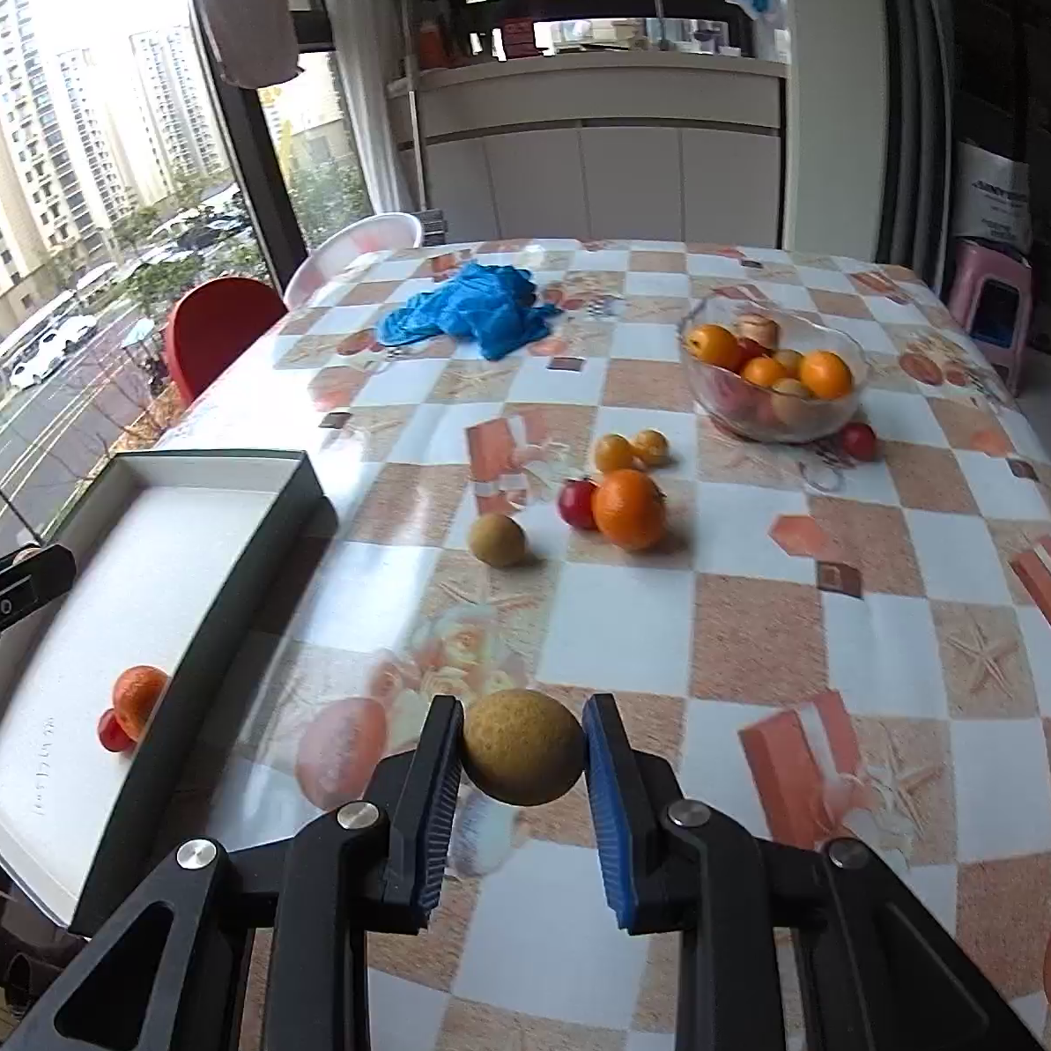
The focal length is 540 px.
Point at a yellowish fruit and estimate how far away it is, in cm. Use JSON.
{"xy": [494, 541], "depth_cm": 24.9}
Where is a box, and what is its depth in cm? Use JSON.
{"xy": [182, 541], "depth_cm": 30.8}
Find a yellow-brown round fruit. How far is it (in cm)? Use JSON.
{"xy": [523, 748], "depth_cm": 10.2}
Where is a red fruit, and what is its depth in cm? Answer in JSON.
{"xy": [857, 439], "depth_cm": 26.9}
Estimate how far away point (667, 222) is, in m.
1.308
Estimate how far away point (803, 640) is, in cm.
21.5
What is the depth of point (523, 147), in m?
1.201
